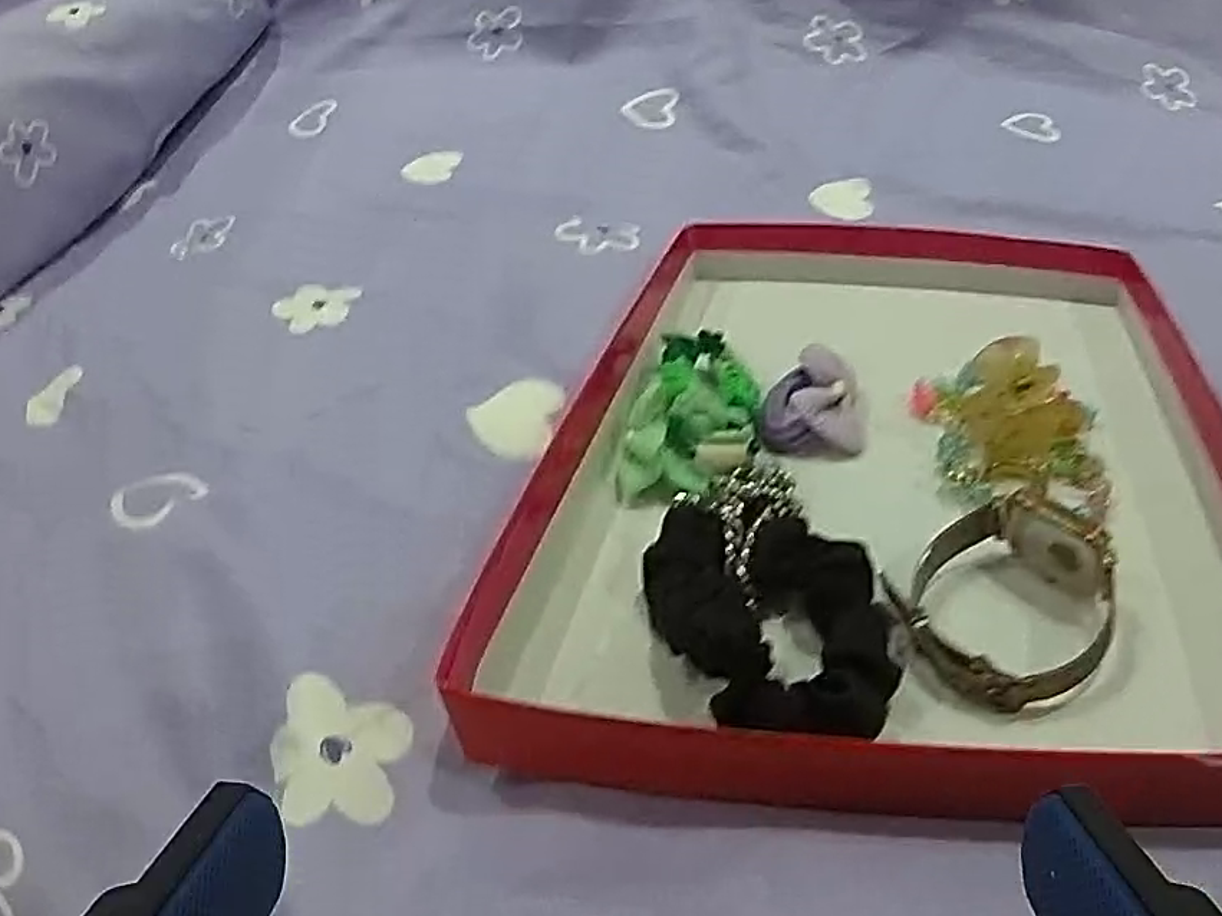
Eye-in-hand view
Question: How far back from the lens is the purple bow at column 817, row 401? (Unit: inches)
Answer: 11.5

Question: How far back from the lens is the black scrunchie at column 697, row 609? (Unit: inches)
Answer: 8.2

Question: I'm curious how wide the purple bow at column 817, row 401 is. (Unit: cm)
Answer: 3.3

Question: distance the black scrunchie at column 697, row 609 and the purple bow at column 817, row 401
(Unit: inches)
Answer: 4.5

